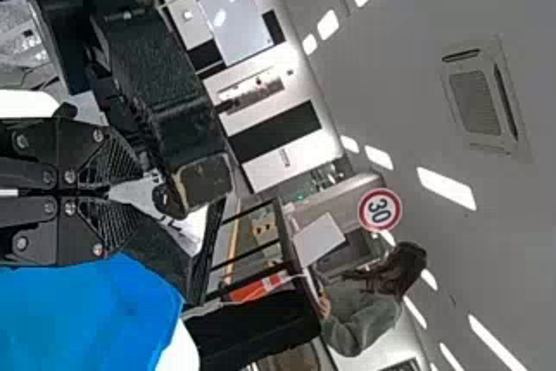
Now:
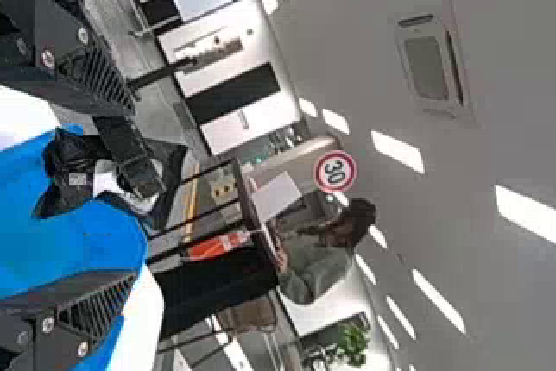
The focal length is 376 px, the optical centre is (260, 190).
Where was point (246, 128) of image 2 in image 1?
[287, 165]
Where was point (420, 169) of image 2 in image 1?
[471, 206]
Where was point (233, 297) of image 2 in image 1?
[274, 347]
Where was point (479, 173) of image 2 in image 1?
[539, 212]
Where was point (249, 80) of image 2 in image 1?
[290, 118]
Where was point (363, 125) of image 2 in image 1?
[407, 160]
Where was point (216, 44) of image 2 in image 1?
[258, 84]
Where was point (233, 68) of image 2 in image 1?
[275, 106]
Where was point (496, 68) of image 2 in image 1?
[553, 100]
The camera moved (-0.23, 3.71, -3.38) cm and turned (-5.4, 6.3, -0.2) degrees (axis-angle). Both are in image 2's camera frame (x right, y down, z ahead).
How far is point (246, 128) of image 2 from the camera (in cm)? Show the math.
Same point in image 1: (287, 165)
Lens distortion: small
Corrected for the turn = (287, 165) rotated by (5.4, -6.3, 0.2) degrees = (246, 129)
Shift in y = 129 - 128 = 1 px, too small to triangulate
Depth ≈ 724.5 cm
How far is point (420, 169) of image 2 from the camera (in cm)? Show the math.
Same point in image 1: (471, 206)
Lens distortion: small
Corrected for the turn = (471, 206) rotated by (5.4, -6.3, 0.2) degrees = (420, 171)
Shift in y = 171 - 169 = 2 px, too small to triangulate
Depth ≈ 393.9 cm
